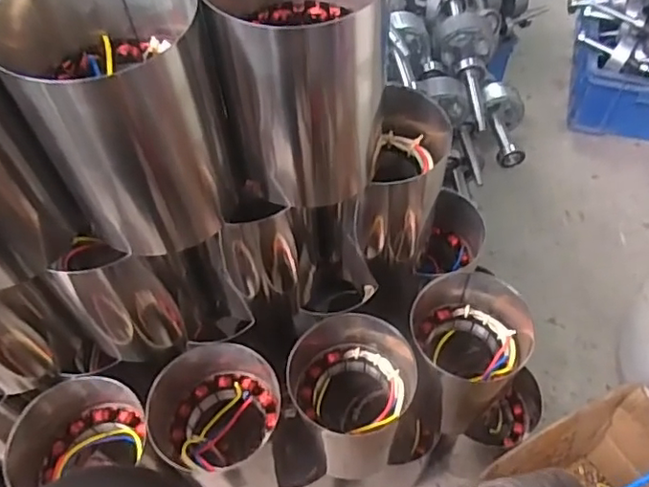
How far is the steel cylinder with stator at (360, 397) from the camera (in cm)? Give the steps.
Edges: (352, 312), (352, 480)
True size ≈ 19.1 cm
Apparent size = 480 - 312 = 168 px
Focal length ≈ 590 px
Depth = focal length × true size / apparent size = 590 × 19.1 / 168 = 67.1 cm
